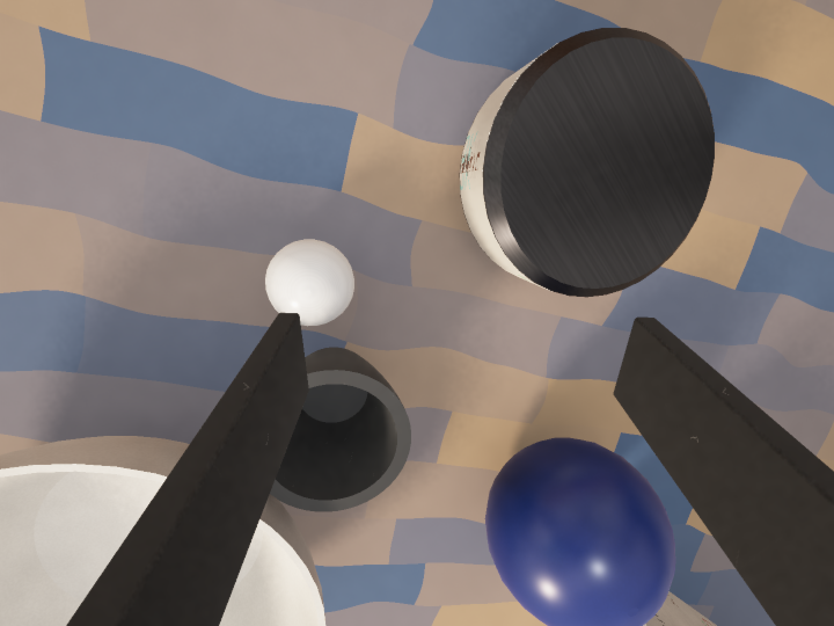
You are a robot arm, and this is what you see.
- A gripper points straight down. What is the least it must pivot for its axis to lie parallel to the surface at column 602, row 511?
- 40°
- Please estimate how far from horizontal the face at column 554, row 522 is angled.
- 63°
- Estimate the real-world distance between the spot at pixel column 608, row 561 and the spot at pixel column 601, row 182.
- 0.12 m
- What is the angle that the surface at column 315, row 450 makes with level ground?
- 78°
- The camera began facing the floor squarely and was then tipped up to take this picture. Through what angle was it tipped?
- 19°
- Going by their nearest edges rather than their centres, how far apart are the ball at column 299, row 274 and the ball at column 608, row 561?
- 0.09 m
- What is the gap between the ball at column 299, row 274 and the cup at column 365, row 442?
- 0.01 m
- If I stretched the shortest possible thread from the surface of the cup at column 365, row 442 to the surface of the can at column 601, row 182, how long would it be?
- 0.06 m
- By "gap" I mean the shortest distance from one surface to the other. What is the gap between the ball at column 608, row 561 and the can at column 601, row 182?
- 0.06 m
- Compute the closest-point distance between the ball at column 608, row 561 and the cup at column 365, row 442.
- 0.05 m
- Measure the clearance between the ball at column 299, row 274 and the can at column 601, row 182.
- 0.05 m
